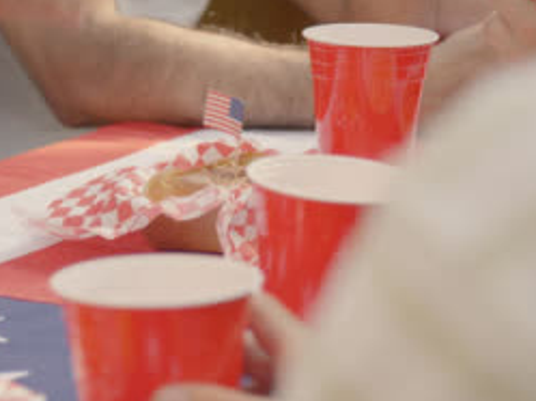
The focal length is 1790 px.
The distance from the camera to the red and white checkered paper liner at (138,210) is 52.1 in.
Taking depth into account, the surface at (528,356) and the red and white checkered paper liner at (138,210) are 25.8 in apart.
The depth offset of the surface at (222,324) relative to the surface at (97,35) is -39.7 in.
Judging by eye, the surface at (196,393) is 34.8 in from the camera.
